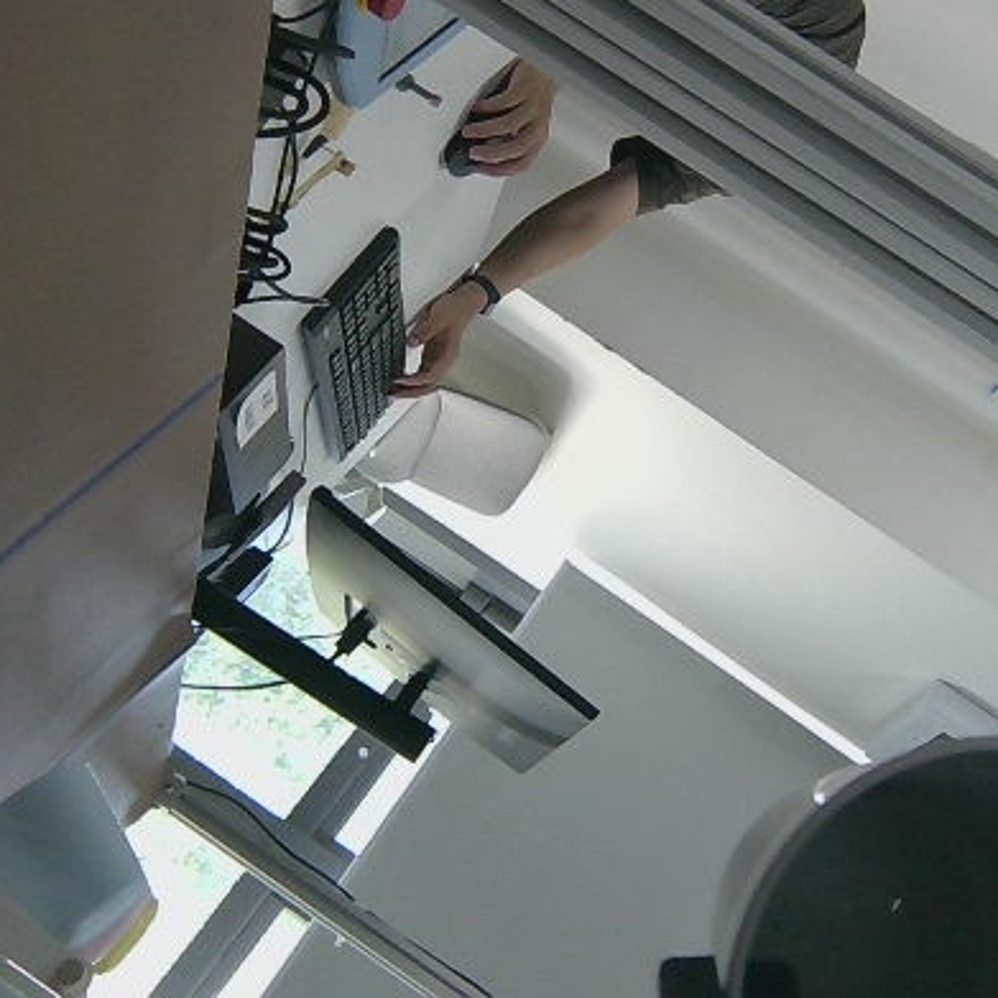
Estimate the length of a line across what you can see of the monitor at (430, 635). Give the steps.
Physical size ~ 31.8 cm
Edge pixels: (306, 528), (557, 745)
Size in the image = sqrt((557 - 306)**2 + (745 - 528)**2) = 332 px
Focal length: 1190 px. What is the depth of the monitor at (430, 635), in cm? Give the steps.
Depth = focal length * physical size / size in the image = 1190 * 31.8 / 332 = 114.0 cm
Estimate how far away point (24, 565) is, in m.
0.686
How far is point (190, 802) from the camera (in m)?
1.329
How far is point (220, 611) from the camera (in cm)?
121.5
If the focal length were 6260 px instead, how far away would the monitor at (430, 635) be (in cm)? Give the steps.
Depth = focal length * physical size / size in the image = 6260 * 31.8 / 332 = 599.6 cm
